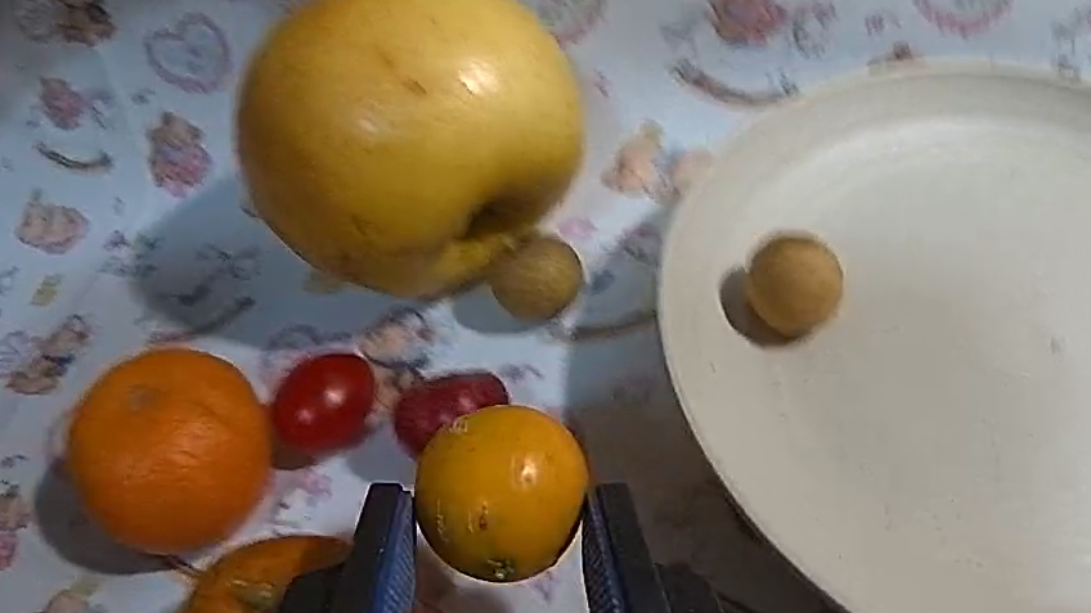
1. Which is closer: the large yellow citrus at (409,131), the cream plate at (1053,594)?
the cream plate
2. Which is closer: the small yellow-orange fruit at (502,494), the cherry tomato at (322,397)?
the small yellow-orange fruit
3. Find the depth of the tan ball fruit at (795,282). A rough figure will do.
0.17 m
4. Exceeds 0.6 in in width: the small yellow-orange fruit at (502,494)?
yes
